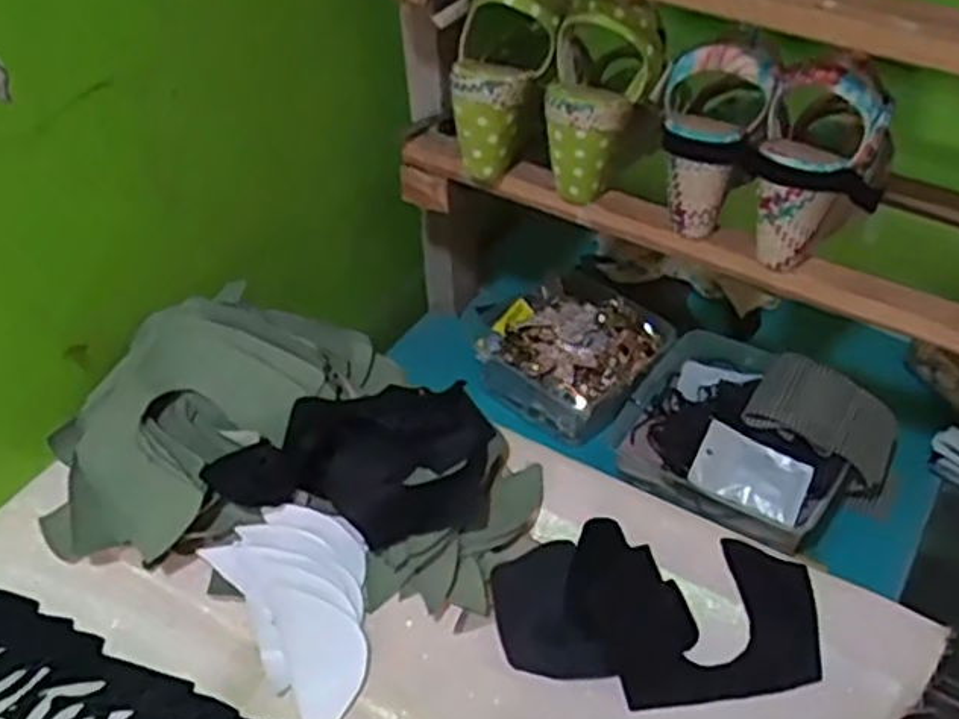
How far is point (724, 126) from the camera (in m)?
0.63
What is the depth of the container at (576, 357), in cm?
92.1
